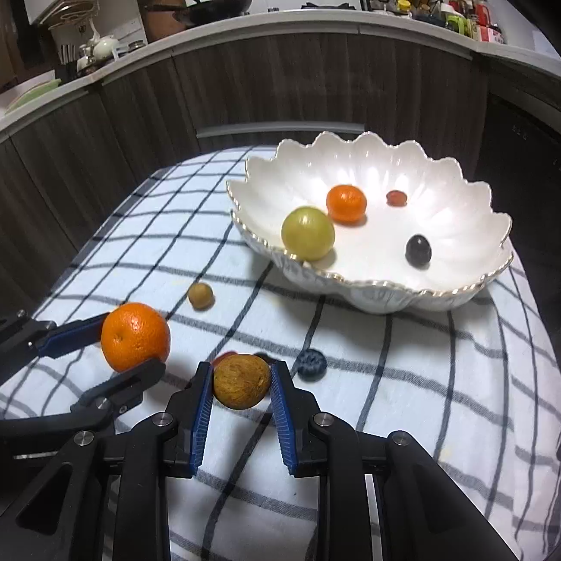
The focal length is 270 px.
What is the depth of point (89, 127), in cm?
76.4
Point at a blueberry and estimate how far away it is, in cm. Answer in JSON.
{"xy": [310, 363], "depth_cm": 17.2}
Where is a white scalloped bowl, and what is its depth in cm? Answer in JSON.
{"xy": [366, 267], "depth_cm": 22.2}
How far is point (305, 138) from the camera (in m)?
0.742
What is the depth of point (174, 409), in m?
0.087
